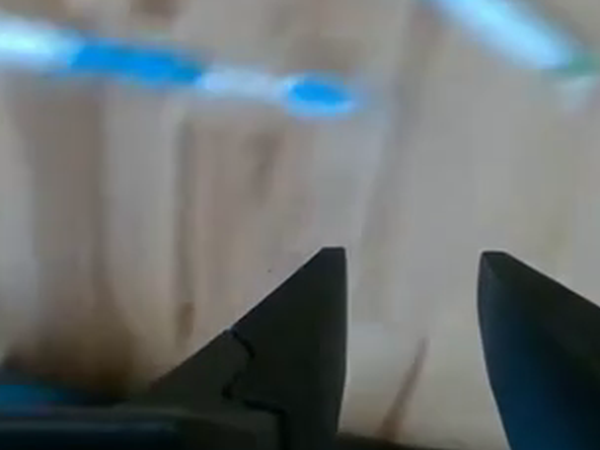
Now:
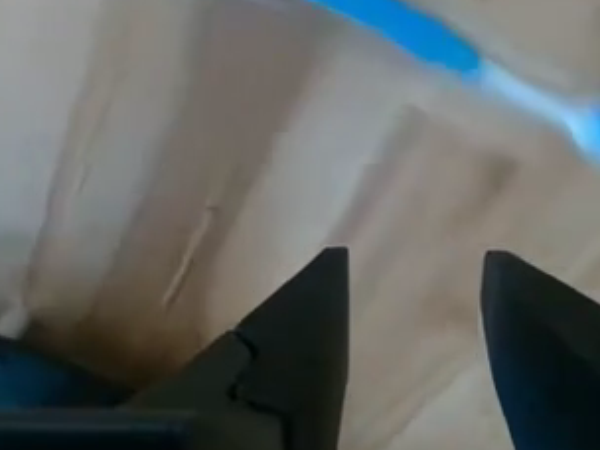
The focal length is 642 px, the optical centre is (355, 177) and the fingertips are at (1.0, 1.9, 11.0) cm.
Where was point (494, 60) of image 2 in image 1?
[212, 69]
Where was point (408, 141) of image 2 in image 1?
[192, 145]
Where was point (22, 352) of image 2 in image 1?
[11, 380]
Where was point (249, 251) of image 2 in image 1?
[130, 258]
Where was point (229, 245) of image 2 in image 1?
[112, 257]
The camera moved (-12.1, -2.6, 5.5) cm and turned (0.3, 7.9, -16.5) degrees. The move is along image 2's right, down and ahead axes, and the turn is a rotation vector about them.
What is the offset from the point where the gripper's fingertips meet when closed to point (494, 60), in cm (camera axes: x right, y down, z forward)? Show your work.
Match in image 1: (212, 69)
Lens distortion: small
Corrected for the turn = (212, 69) rotated by (-0.3, -7.9, 16.5) degrees = (155, 18)
Parallax in x = 155 - 494 = -339 px
Pixels from centre = 155 - 355 = -200 px
Depth = (focal length · move right - pixels from centre · move ahead) / parallax = (642 · (-12.1) - (-200) · 5.5) / (-339) = (-7768.2 - (-1100)) / (-339) = -6668.2 / (-339) = 19.7 cm
Right of the camera = (x - centre x) · depth / focal length = (494 - 355) · 19.7 / 642 = 4.3 cm
Down from the camera = (y - centre y) · depth / focal length = (60 - 177) · 19.7 / 642 = -3.6 cm
Offset = (right, down, depth) - fingertips = (4.3, -3.6, 19.7) - (1.0, 1.9, 11.0) = (3.3, -5.5, 8.7) cm
Between the fingers? no
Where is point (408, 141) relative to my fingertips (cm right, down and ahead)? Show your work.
Match in image 1: (192, 145)
Lens distortion: small
Corrected for the turn = (192, 145) rotated by (-0.3, -7.9, 16.5) degrees = (111, 87)
Parallax in x = 111 - 408 = -297 px
Pixels from centre = 111 - 355 = -244 px
Depth = (focal length · move right - pixels from centre · move ahead) / parallax = (642 · (-12.1) - (-244) · 5.5) / (-297) = (-7768.2 - (-1342)) / (-297) = -6426.2 / (-297) = 21.6 cm
Right of the camera = (x - centre x) · depth / focal length = (408 - 355) · 21.6 / 642 = 1.8 cm
Down from the camera = (y - centre y) · depth / focal length = (141 - 177) · 21.6 / 642 = -1.2 cm
Offset = (right, down, depth) - fingertips = (1.8, -1.2, 21.6) - (1.0, 1.9, 11.0) = (0.8, -3.1, 10.6) cm
Between the fingers? no
